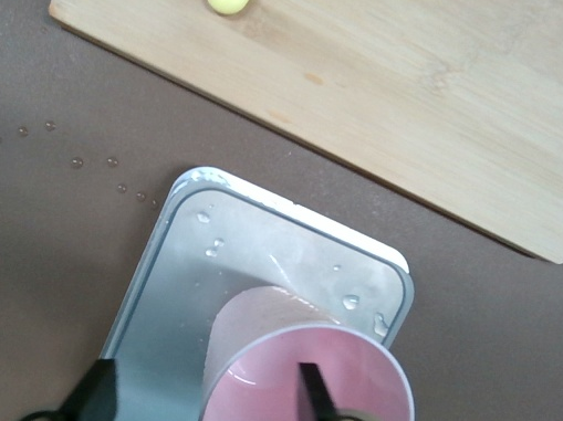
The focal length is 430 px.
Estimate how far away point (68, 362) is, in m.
0.260
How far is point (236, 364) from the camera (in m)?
0.219
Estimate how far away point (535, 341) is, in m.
0.289
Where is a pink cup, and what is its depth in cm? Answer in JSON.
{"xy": [268, 330], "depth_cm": 14.7}
